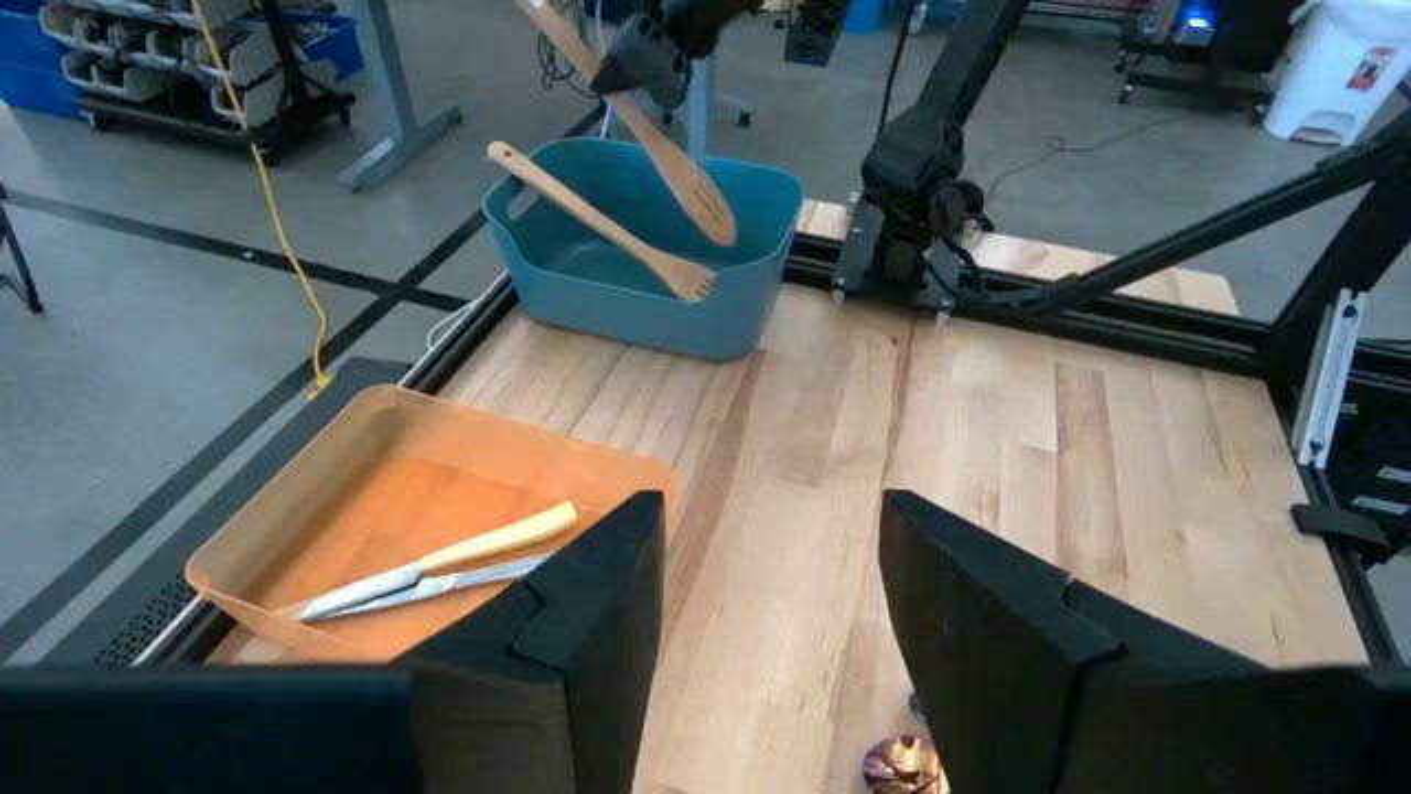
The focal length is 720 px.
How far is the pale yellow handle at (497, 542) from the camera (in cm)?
48.4
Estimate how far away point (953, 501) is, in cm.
56.1
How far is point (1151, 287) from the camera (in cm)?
78.2
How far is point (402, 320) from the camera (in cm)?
204.5
